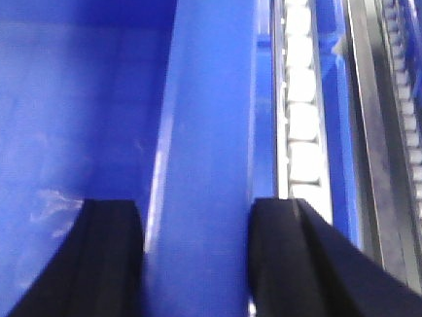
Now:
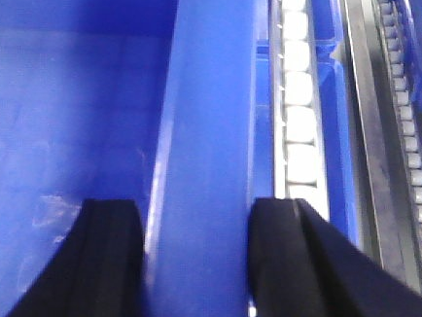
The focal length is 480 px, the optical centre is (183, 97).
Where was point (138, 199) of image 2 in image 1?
[137, 196]
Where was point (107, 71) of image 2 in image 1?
[104, 68]
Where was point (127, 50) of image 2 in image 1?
[125, 46]
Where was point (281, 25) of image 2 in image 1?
[284, 20]
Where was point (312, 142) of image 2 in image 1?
[315, 140]
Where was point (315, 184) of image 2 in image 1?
[318, 182]
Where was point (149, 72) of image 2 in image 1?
[146, 69]
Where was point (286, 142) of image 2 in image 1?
[289, 140]
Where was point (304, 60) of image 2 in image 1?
[307, 57]
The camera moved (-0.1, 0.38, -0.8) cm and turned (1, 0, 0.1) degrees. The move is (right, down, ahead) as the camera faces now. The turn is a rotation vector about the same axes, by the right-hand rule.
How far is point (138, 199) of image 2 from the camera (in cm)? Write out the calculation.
In image 1: (137, 196)
Lens distortion: small
With the camera's turn undone = (137, 196) rotated by (-1, 0, -0.1) degrees = (137, 205)
Parallax in y = 205 - 199 = 6 px, too small to triangulate
Estimated depth ~ 28.5 cm
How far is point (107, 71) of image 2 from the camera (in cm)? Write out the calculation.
In image 1: (104, 68)
Lens distortion: small
With the camera's turn undone = (104, 68) rotated by (-1, 0, -0.1) degrees = (104, 77)
Parallax in y = 77 - 71 = 6 px, too small to triangulate
Estimated depth ~ 32.0 cm
